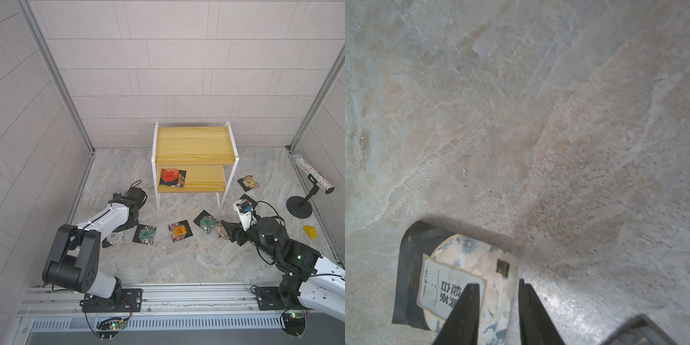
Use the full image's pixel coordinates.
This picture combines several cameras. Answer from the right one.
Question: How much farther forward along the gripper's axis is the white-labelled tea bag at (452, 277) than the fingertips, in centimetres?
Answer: 2.1 centimetres.

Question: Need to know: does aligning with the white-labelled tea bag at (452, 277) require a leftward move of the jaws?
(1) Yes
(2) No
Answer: 1

